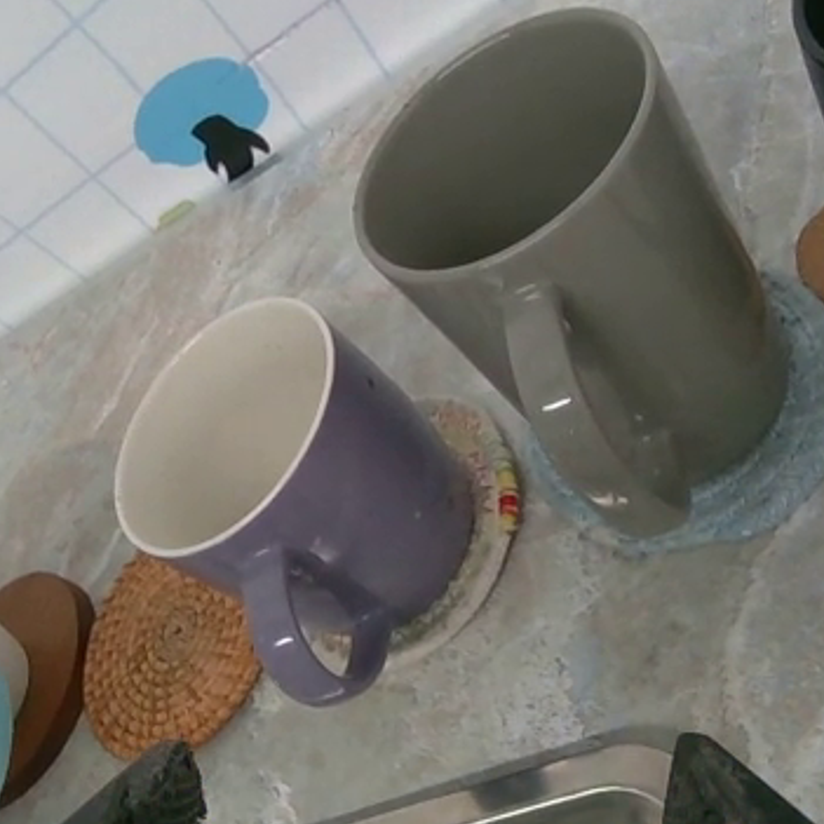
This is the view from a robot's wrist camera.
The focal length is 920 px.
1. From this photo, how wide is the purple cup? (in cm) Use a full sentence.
A grasp on the purple cup requires a jaw opening of about 8.0 centimeters.
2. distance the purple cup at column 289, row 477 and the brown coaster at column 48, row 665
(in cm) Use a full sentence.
Going straight from the purple cup to the brown coaster at column 48, row 665 covers 22.3 centimeters.
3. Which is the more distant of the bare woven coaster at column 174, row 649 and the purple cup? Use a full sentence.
Measured from the camera, the farther of the bare woven coaster at column 174, row 649 and the purple cup is the bare woven coaster.
